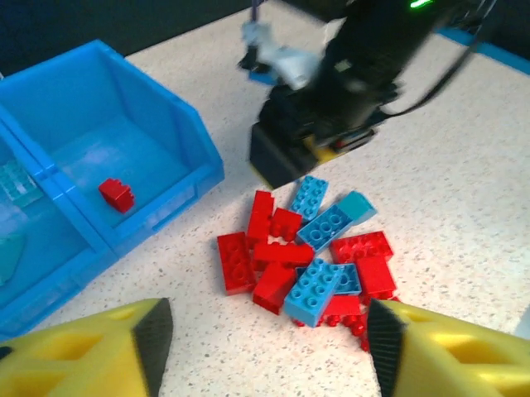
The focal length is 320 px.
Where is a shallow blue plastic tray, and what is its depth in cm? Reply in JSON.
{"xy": [94, 120], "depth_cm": 46.7}
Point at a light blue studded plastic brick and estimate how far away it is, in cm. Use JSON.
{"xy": [306, 302], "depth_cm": 28.2}
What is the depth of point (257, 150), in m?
0.276
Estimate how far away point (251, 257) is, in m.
0.349
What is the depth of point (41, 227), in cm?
38.1
